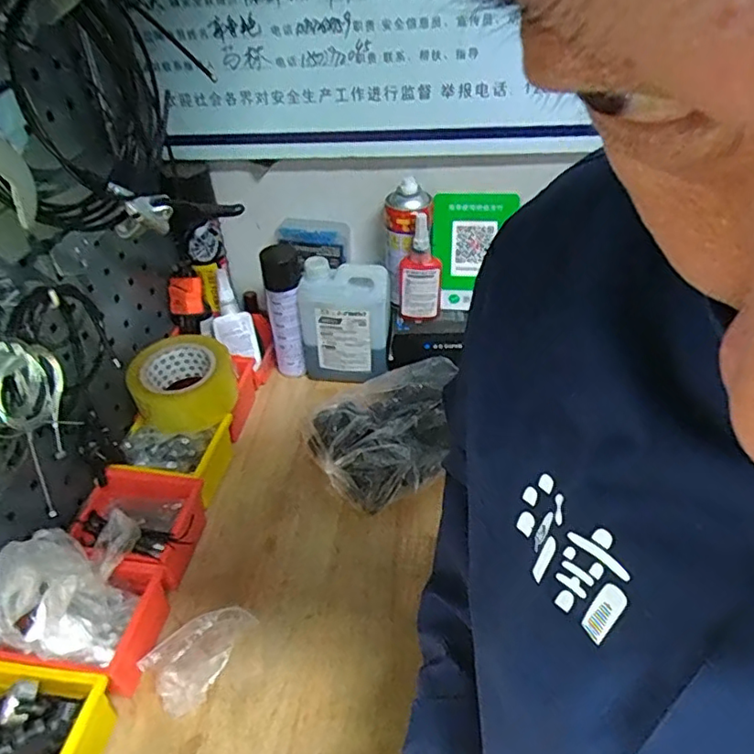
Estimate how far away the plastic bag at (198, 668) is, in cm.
55.0
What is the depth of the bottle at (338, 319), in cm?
82.8
